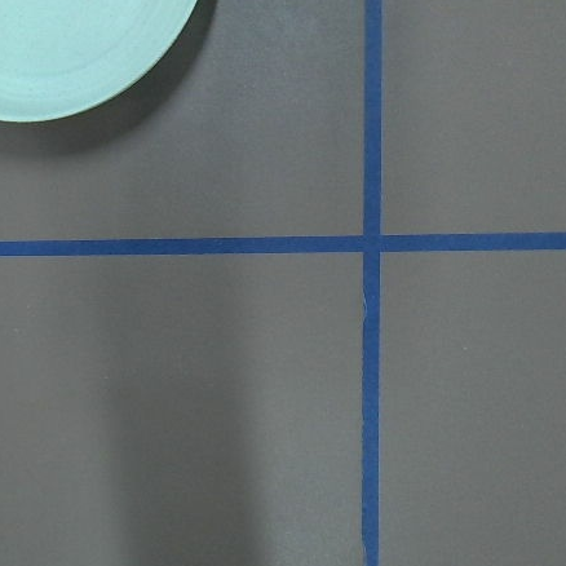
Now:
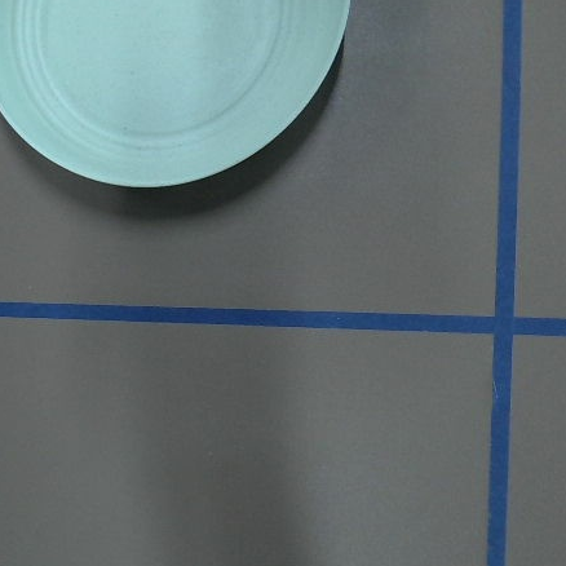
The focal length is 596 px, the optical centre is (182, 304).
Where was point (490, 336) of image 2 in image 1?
[359, 254]
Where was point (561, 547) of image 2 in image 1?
[430, 447]
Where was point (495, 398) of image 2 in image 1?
[366, 312]
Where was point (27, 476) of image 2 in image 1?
out of view
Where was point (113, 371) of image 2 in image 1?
[15, 304]
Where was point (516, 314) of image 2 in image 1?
[382, 232]
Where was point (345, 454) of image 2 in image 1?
[232, 371]
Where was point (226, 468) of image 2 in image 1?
[123, 390]
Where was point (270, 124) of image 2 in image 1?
[147, 59]
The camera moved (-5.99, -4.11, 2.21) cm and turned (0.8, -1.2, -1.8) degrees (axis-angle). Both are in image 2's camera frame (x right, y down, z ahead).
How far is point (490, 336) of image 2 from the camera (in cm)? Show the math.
Same point in image 1: (359, 254)
Lens distortion: small
With the camera's turn undone = (359, 254) rotated by (-0.8, 1.2, 1.8) degrees = (374, 268)
Parallax in x = 374 - 490 = -116 px
Pixels from centre = 374 - 182 = 192 px
Depth = (focal length × move right - pixels from centre × move ahead) / parallax = (596 × (-5.99) - 192 × 2.21) / (-116) = (-3570.04 - 424.32) / (-116) = -3994.36 / (-116) = 34.4 cm
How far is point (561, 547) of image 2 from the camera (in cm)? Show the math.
Same point in image 1: (430, 447)
Lens distortion: small
With the camera's turn undone = (430, 447) rotated by (-0.8, 1.2, 1.8) degrees = (441, 465)
Parallax in x = 441 - 561 = -120 px
Pixels from centre = 441 - 182 = 259 px
Depth = (focal length × move right - pixels from centre × move ahead) / parallax = (596 × (-5.99) - 259 × 2.21) / (-120) = (-3570.04 - 572.39) / (-120) = -4142.43 / (-120) = 34.5 cm
